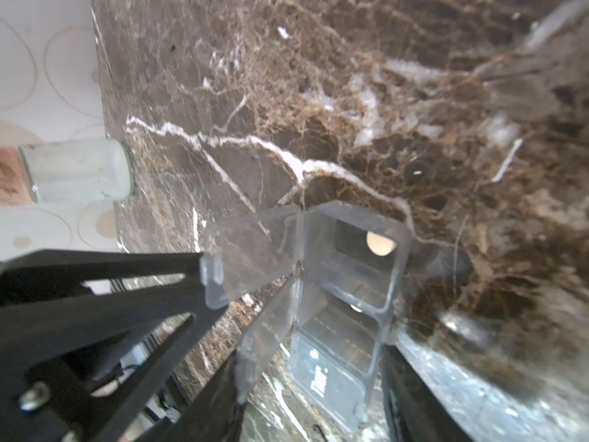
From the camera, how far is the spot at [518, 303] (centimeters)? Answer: 7.2
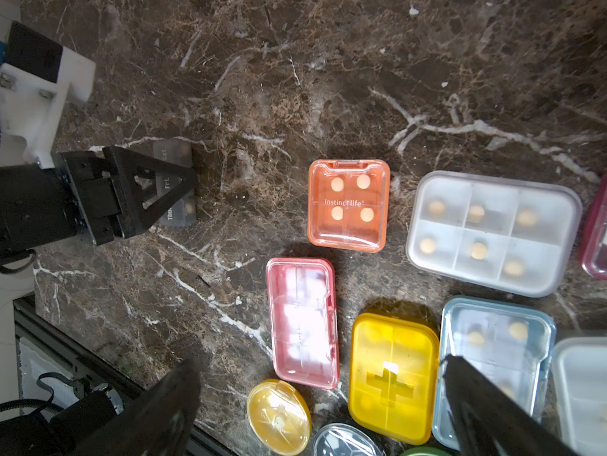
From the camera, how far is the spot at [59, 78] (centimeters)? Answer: 20.4
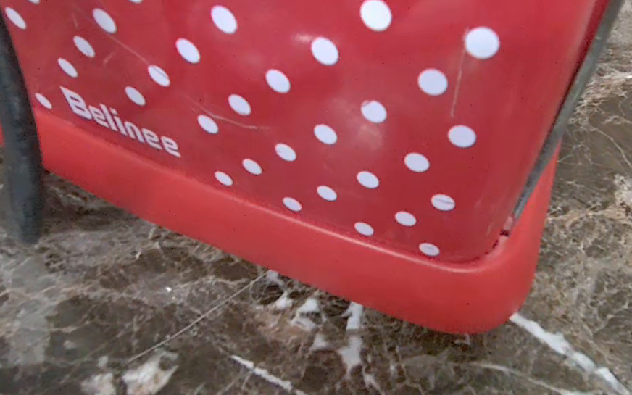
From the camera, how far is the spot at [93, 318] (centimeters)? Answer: 18.6
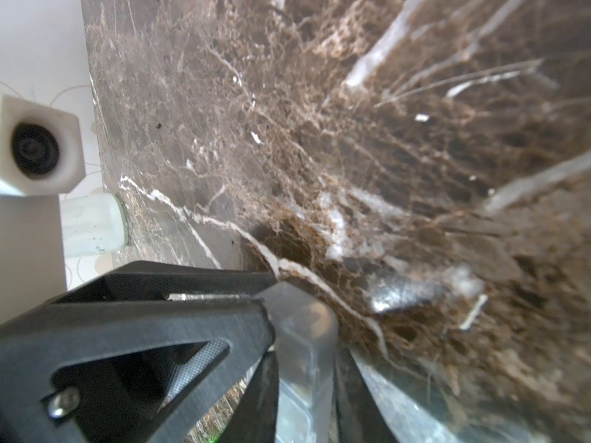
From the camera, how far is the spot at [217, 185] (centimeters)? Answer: 14.5
